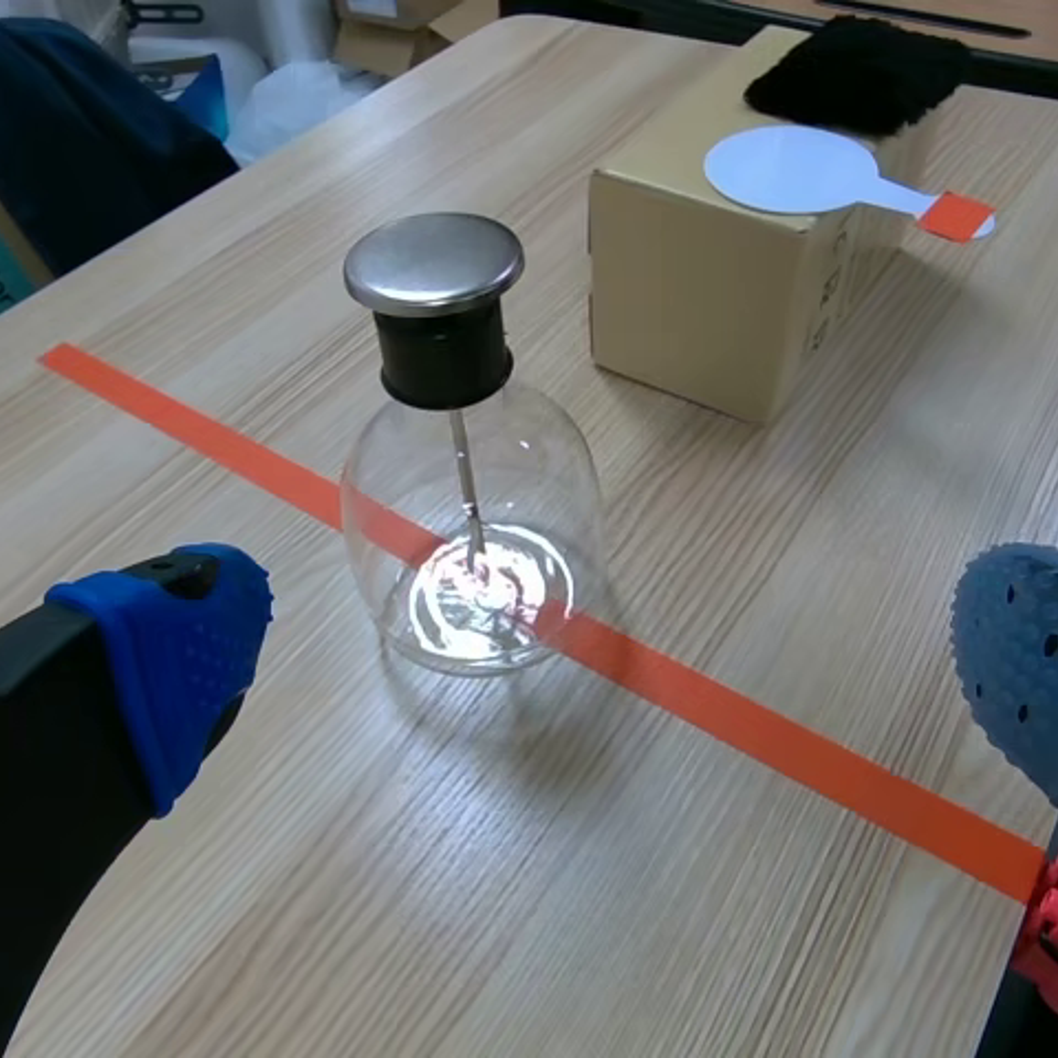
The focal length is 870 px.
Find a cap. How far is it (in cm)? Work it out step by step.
Position in the image: (433, 274)
Edge pixels: (434, 214), (434, 408)
Size in the image = 408 − 214 = 194 px
True size ≈ 5.5 cm
Distance from the camera = focal length × true size ÷ size in the image = 870 × 5.5 ÷ 194 = 24.7 cm
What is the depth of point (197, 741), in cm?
9.9
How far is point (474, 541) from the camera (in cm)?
28.0
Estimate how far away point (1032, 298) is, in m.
0.448
